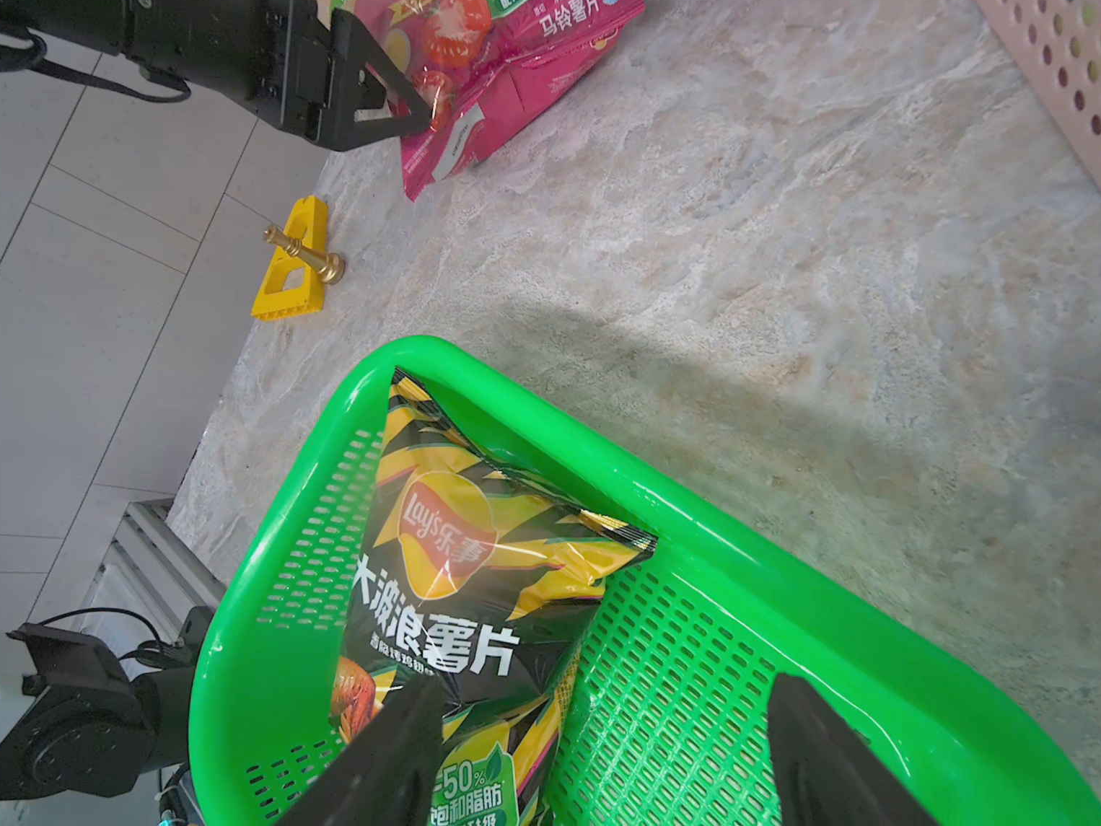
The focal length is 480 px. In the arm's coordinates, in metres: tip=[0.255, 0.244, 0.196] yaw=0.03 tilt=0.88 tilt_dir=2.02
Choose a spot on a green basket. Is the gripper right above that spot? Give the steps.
Green basket: pixel (718, 617)
Spot straight below the gripper: (760, 633)
Offset right in the image ≈ -0.022 m
Offset up in the image ≈ 0.007 m
Image right, in the arm's axes = (cos(yaw), sin(yaw)) = (cos(0.03), sin(0.03)) = (1.000, 0.030)
Image up, in the arm's axes = (-sin(yaw), cos(yaw)) = (-0.030, 1.000)
Move = offset right × image right + offset up × image up = -0.022 × (1.000, 0.030) + 0.007 × (-0.030, 1.000) = (-0.022, 0.006) m
New position = tip + move = (0.255, 0.244) + (-0.022, 0.006) = (0.233, 0.250) m
Length of the move = √((-0.022)² + 0.006²) = 0.023 m
Lined up (within 0.02 m)? 0.023 ≥ 0.02, so no
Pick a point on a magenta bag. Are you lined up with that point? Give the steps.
Magenta bag: pixel (492, 30)
Spot straight below the gripper: (760, 633)
Offset right in the image ≈ -0.141 m
Offset up in the image ≈ 0.378 m
Image right, in the arm's axes = (cos(yaw), sin(yaw)) = (cos(0.03), sin(0.03)) = (1.000, 0.030)
Image up, in the arm's axes = (-sin(yaw), cos(yaw)) = (-0.030, 1.000)
Move = offset right × image right + offset up × image up = -0.141 × (1.000, 0.030) + 0.378 × (-0.030, 1.000) = (-0.152, 0.374) m
New position = tip + move = (0.255, 0.244) + (-0.152, 0.374) = (0.103, 0.618) m
Length of the move = √((-0.152)² + 0.374²) = 0.404 m
Lined up (within 0.02 m)? 0.404 ≥ 0.02, so no
